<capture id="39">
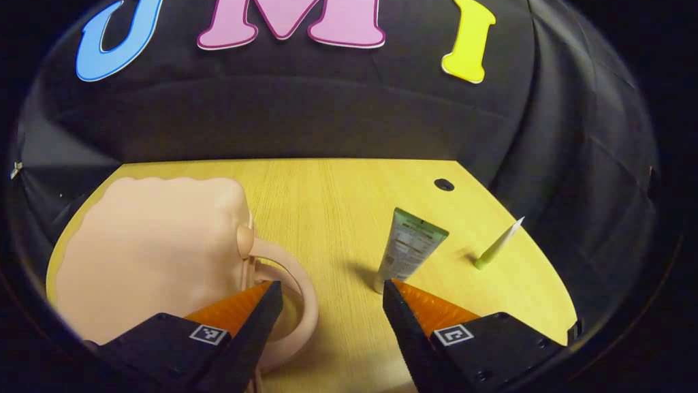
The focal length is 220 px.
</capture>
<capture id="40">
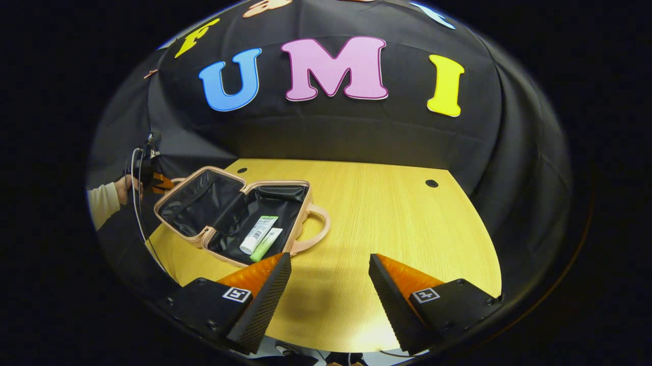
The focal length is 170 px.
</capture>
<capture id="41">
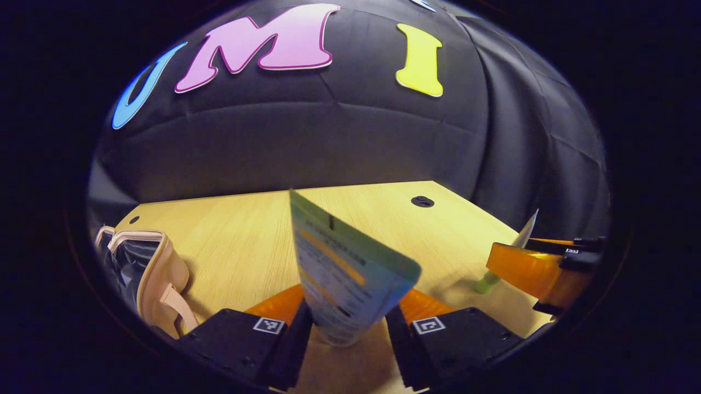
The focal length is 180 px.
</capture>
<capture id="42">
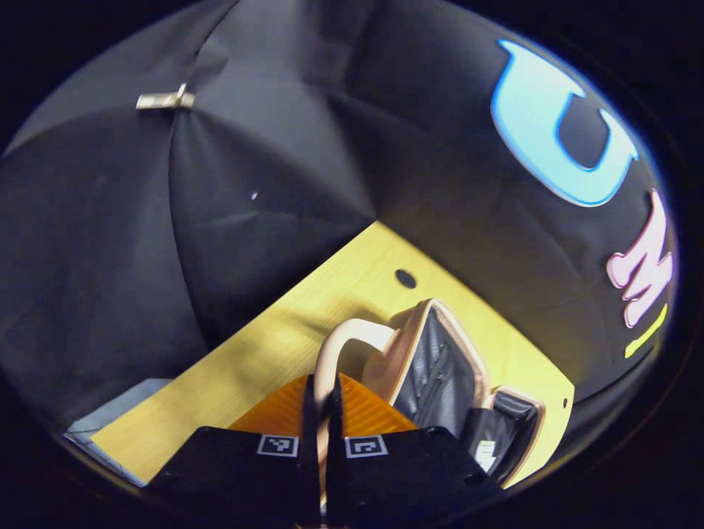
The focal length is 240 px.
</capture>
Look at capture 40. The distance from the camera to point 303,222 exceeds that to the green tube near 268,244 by 7.0 cm.
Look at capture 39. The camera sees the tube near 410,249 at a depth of 20.9 cm.
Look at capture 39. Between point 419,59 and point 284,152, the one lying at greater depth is point 284,152.
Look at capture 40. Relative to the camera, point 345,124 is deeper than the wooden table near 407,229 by 18.2 cm.
